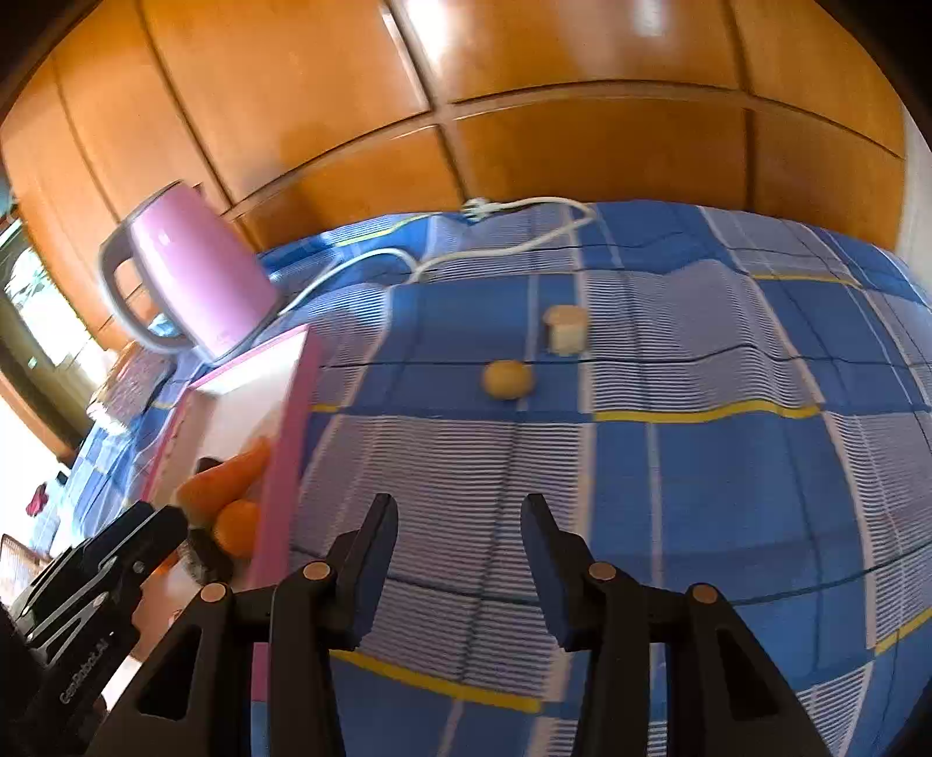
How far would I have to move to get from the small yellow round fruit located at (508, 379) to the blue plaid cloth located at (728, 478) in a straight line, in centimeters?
14.2 centimeters
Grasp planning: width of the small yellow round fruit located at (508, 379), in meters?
0.033 meters
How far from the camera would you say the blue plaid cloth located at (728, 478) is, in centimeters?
14.6 centimeters
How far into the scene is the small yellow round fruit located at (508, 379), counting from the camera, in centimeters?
21.6 centimeters
